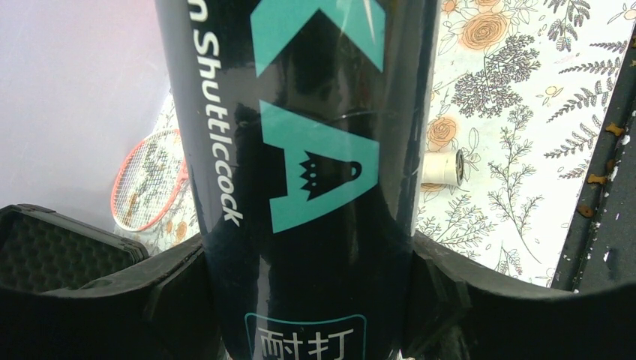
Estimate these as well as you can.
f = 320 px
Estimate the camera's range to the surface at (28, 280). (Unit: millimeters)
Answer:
about 468 mm
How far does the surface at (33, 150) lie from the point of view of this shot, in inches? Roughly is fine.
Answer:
about 22 in
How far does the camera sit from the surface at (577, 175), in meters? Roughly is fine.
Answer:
about 0.24 m
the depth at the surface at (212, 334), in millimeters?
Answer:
about 109 mm
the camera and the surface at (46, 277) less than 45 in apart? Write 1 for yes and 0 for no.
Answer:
1
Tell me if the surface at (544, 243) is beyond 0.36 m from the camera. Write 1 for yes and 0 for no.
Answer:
0
